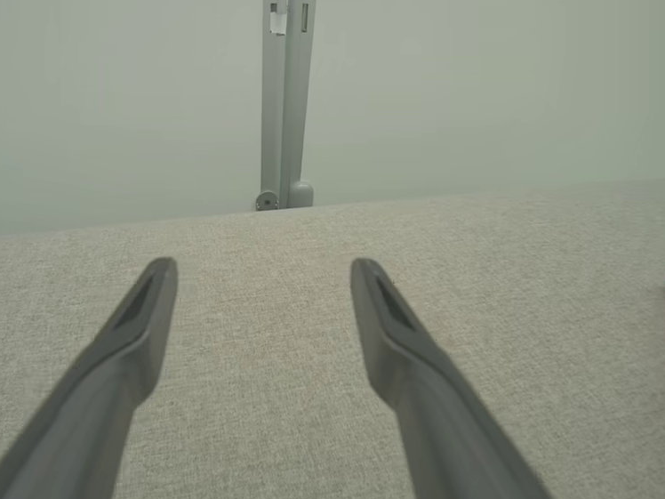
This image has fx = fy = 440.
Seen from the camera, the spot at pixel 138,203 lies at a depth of 61 centimetres.
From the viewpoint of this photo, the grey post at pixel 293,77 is 61 centimetres away.
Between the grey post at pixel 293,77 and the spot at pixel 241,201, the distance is 20 centimetres.
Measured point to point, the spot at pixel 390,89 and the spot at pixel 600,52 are 36 centimetres apart.
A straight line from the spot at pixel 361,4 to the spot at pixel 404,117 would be 19 centimetres long.
